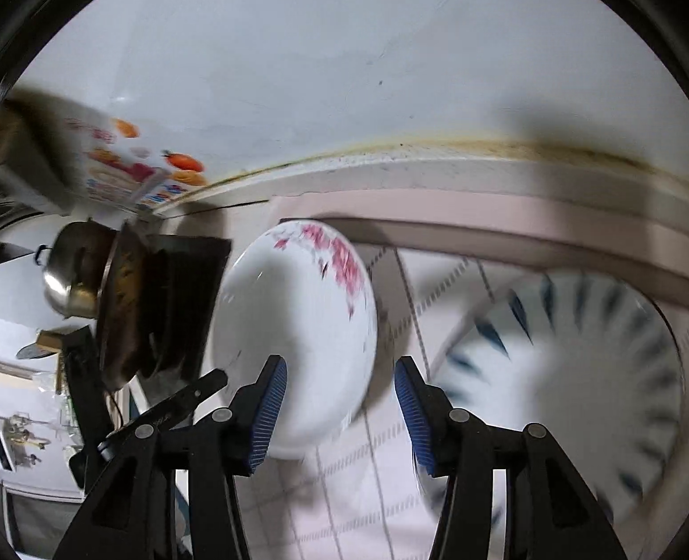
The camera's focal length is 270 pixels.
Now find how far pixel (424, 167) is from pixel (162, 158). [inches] Roughly 12.1 inches.
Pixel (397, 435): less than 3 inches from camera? No.
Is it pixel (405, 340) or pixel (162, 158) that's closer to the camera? Pixel (405, 340).
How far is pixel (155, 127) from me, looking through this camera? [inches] Roughly 7.5 inches.
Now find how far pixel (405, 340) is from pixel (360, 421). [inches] Roughly 2.8 inches.
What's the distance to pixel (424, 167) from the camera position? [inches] Roughly 6.8 inches.
